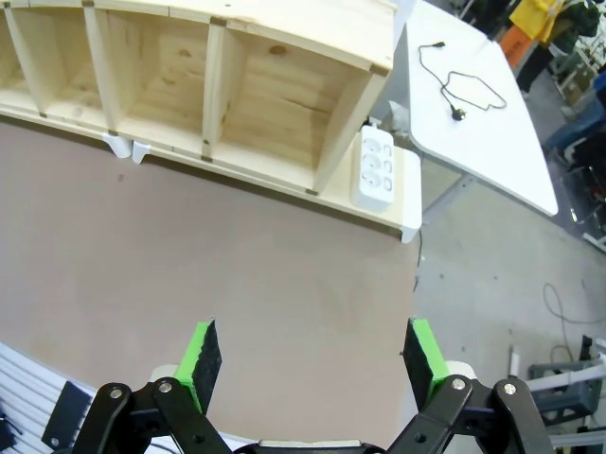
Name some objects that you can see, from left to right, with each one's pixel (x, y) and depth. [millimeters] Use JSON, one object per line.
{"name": "wooden shelf unit", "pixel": [277, 92], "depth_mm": 628}
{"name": "white power strip", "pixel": [373, 176], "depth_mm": 602}
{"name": "black power cable", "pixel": [458, 114], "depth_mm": 933}
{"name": "white folding table", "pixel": [502, 150], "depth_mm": 959}

